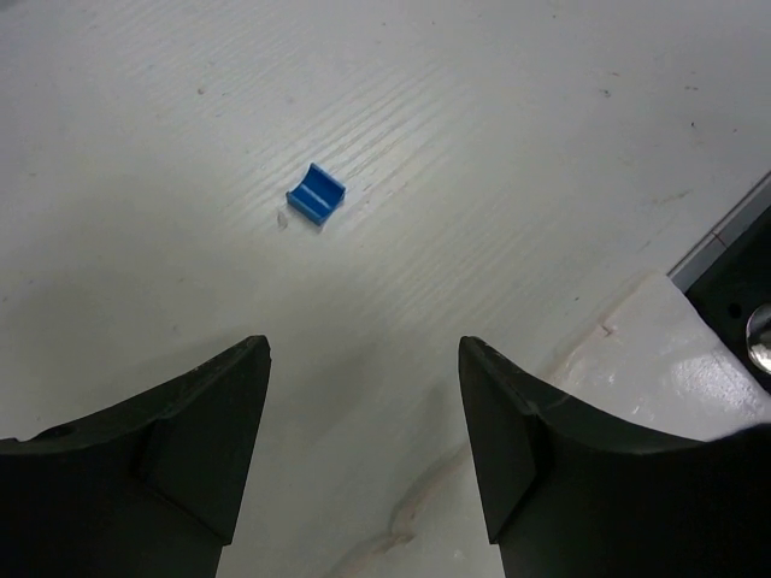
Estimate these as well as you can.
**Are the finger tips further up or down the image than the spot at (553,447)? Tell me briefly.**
In the image, the finger tips appear further up.

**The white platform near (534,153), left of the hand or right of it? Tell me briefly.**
Right!

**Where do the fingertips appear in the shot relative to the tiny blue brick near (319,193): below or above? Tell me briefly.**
In the shot, the fingertips are below the tiny blue brick near (319,193).

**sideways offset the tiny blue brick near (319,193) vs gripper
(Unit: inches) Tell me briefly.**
Best guess: 0.8 in to the left.

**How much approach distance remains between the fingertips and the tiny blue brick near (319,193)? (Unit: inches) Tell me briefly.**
Approx. 2.3 in.

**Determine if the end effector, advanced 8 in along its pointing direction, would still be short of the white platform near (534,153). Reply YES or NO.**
NO.

